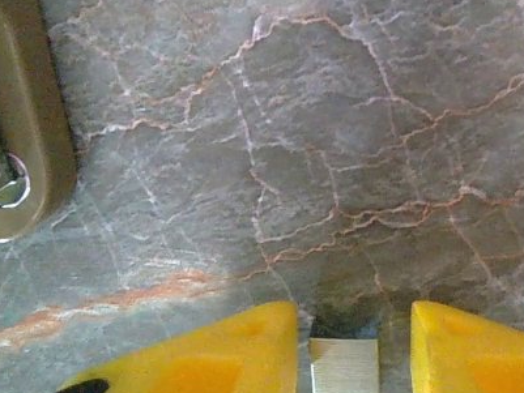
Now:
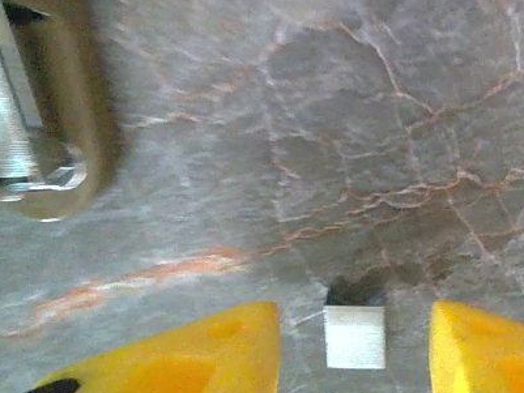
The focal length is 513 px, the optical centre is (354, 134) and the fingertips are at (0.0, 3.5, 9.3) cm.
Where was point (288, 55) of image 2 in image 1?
[266, 53]
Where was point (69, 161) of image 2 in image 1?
[15, 175]
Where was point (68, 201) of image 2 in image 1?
[17, 219]
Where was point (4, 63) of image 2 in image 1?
out of view
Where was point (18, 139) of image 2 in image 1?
out of view
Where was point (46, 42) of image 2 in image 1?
out of view
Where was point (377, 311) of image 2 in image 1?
[370, 343]
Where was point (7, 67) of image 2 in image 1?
out of view
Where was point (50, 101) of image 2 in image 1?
out of view
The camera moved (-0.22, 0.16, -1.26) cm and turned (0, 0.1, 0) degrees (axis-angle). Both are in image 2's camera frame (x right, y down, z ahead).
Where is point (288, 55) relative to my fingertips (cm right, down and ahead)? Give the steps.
Match in image 1: (266, 53)
Lens distortion: small
With the camera's turn undone = (266, 53) rotated by (0, -0.1, 0) degrees = (265, 53)
Disparity in x = 265 − 288 = -23 px
Pixels from centre = 265 − 354 = -89 px
Depth = (focal length × move right − pixels from centre × move ahead) ÷ disparity = (513 × (-0.22) − (-89) × (-1.26)) ÷ (-23) = (-112.86 − 112.14) ÷ (-23) = -225 ÷ (-23) = 9.8 cm
Right of the camera = (x − centre x) × depth ÷ focal length = (288 − 354) × 9.8 ÷ 513 = -1.3 cm
Down from the camera = (y − centre y) × depth ÷ focal length = (55 − 134) × 9.8 ÷ 513 = -1.5 cm
From the fingertips = (right, down, depth) − fingertips = (-1.3, -1.5, 9.8) − (0.0, 3.5, 9.3) = (-1.3, -5.0, 0.5) cm
Between the fingers? no
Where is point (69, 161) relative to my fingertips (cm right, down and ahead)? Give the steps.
Match in image 1: (15, 175)
Lens distortion: small
With the camera's turn undone = (15, 175) rotated by (0, -0.1, 0) degrees = (14, 175)
Disparity in x = 14 − 69 = -55 px
Pixels from centre = 14 − 354 = -340 px
Depth = (focal length × move right − pixels from centre × move ahead) ÷ disparity = (513 × (-0.22) − (-340) × (-1.26)) ÷ (-55) = (-112.86 − 428.4) ÷ (-55) = -541.26 ÷ (-55) = 9.8 cm
Right of the camera = (x − centre x) × depth ÷ focal length = (69 − 354) × 9.8 ÷ 513 = -5.4 cm
Down from the camera = (y − centre y) × depth ÷ focal length = (161 − 134) × 9.8 ÷ 513 = 0.5 cm
From the fingertips = (right, down, depth) − fingertips = (-5.4, 0.5, 9.8) − (0.0, 3.5, 9.3) = (-5.4, -3.0, 0.5) cm
Between the fingers? no
